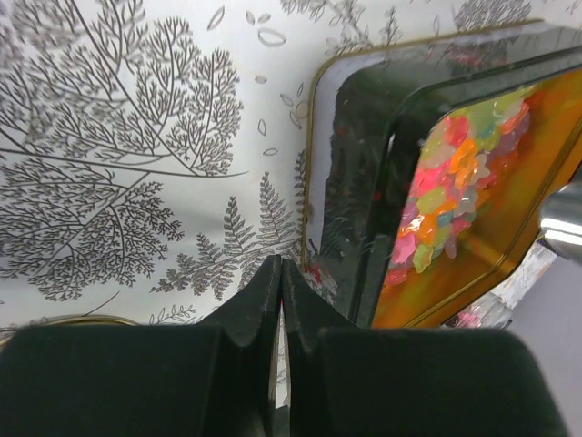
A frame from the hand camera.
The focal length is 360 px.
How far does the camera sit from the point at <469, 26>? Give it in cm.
17.3 cm
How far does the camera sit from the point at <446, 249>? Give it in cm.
28.3 cm
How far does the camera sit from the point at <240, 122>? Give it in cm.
13.2 cm
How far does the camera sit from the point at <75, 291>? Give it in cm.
13.3 cm
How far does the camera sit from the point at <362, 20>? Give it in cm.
13.7 cm
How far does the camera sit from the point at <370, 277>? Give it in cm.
15.6 cm
